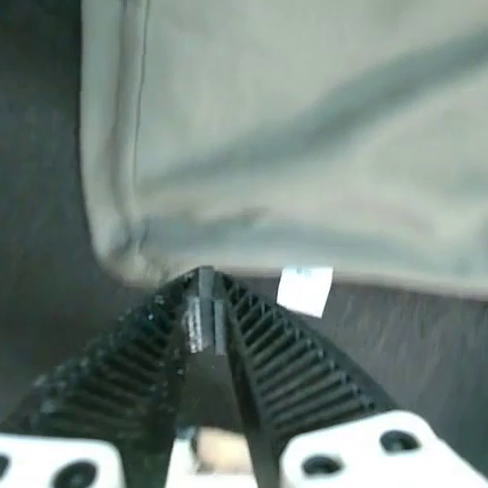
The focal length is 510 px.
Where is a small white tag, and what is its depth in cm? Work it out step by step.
Pixel: (303, 289)
Opposite edges: (279, 281), (329, 294)
Span in the image = √((329 - 279)² + (294 - 281)²) = 52 px
Actual span ≈ 2.0 cm
Distance = focal length × actual span / span in the image = 510 × 2.0 / 52 = 19.6 cm
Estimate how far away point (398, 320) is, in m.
0.202
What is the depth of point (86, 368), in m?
0.090
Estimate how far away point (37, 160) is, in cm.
19.5
